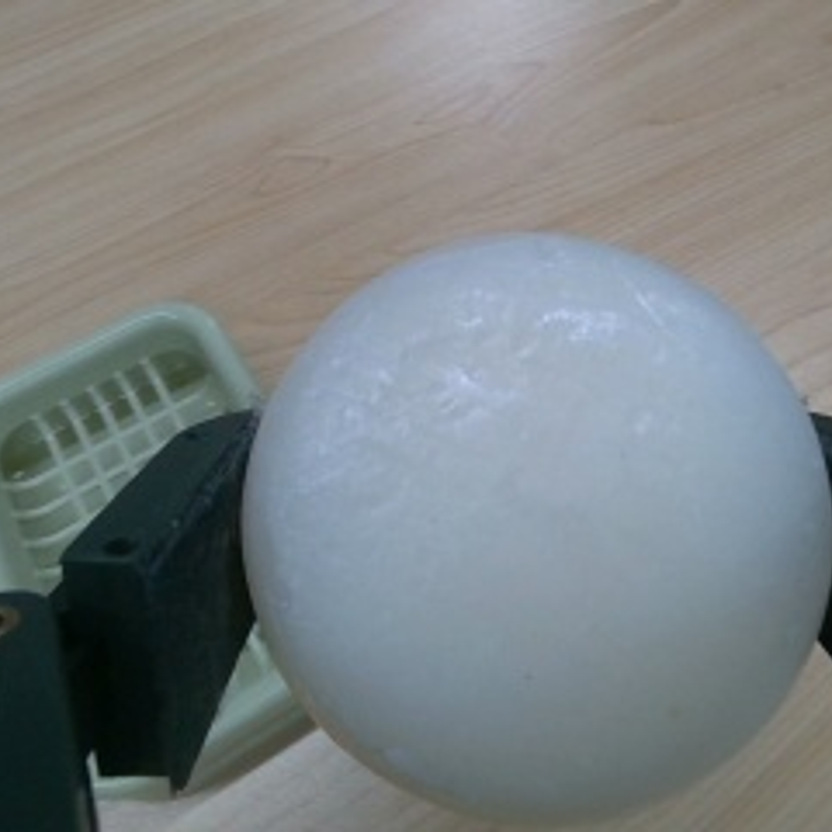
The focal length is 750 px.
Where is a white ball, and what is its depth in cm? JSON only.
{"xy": [539, 528], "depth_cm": 6.8}
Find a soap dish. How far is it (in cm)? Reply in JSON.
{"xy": [53, 435], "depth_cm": 22.1}
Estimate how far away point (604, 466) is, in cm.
6.9
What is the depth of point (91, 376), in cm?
21.9
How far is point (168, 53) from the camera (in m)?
0.311
